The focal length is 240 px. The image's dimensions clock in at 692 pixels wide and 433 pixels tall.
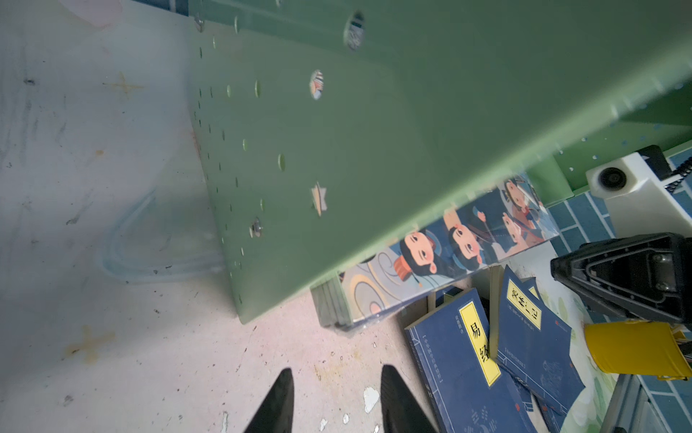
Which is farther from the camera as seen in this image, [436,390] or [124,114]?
[436,390]

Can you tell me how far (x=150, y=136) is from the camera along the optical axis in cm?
23.1

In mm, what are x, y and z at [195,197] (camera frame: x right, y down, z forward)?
(-134, -35, 230)

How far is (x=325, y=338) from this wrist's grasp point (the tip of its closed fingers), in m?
0.15

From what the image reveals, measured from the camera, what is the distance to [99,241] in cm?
18.6

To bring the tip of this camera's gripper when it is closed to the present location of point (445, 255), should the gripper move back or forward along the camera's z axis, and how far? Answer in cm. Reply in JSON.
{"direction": "forward", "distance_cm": 3.5}

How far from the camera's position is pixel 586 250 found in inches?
8.87

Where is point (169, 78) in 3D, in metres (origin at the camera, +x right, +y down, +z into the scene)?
(-0.180, -0.160, 0.262)

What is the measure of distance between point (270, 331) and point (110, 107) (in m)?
0.24

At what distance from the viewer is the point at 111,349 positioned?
0.551 ft

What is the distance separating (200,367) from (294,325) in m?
0.08

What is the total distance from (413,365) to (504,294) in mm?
175

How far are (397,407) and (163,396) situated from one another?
18.3 cm

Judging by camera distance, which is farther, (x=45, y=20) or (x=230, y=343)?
(x=45, y=20)

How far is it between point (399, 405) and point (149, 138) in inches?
11.21

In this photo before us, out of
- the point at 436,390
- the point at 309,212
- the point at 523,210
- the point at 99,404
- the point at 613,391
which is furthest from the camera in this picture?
the point at 613,391

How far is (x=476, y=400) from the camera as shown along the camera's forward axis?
11.04 inches

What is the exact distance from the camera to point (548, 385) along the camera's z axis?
13.70 inches

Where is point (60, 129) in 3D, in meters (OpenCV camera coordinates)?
(-0.227, -0.083, 0.200)

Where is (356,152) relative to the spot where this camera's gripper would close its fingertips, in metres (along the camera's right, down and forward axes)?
(0.005, -0.068, -0.040)

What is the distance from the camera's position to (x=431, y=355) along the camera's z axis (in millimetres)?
271

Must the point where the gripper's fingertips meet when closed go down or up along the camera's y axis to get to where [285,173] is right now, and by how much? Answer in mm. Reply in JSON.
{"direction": "up", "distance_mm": 71}

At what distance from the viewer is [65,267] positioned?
17.2 cm

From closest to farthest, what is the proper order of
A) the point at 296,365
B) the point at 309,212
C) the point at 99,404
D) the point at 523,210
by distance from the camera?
the point at 309,212 → the point at 99,404 → the point at 523,210 → the point at 296,365

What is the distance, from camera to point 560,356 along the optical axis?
1.263 feet

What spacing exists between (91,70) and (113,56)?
0.03m

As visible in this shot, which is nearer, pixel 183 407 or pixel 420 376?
pixel 183 407
